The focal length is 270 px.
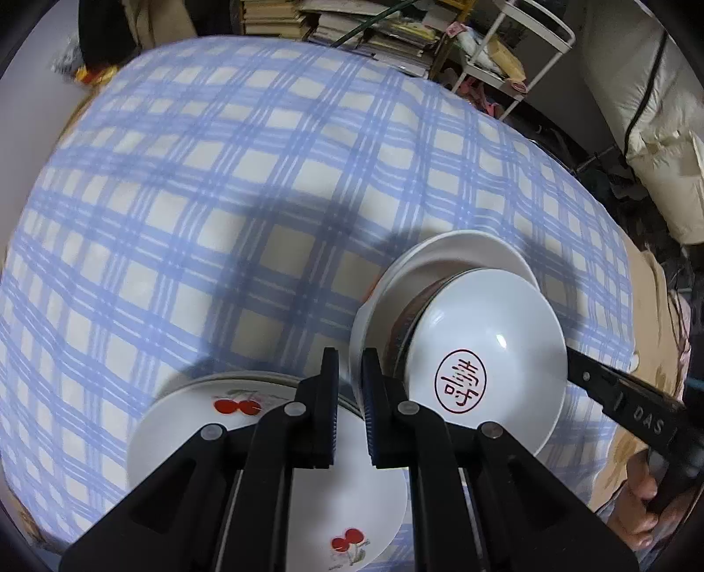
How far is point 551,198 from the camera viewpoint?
245 mm

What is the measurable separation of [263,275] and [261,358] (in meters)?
0.053

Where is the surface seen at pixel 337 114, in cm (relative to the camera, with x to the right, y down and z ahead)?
(-1.0, -15.1, 20.6)

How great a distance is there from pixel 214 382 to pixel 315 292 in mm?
83

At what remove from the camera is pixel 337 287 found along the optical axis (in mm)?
175

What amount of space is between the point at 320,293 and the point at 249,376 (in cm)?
6.8

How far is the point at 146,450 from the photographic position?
0.360 ft

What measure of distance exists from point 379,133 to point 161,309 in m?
0.220

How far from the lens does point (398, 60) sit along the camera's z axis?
65.9 cm

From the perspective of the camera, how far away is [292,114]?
0.198 meters

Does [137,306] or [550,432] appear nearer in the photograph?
[550,432]

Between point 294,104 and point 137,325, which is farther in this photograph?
point 294,104

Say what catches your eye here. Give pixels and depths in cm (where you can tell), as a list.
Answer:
- white wire rack [505, 39]
- blue checked tablecloth [221, 175]: 17.5 cm
- red seal [460, 381]: 14.5 cm
- white outer bowl [462, 251]

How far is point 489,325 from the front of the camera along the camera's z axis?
0.148 meters

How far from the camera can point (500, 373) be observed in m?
0.149

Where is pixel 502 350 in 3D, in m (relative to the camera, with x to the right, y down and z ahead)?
(0.098, 0.042, 0.150)

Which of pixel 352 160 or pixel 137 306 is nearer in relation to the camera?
pixel 137 306

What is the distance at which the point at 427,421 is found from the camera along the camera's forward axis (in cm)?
7.0
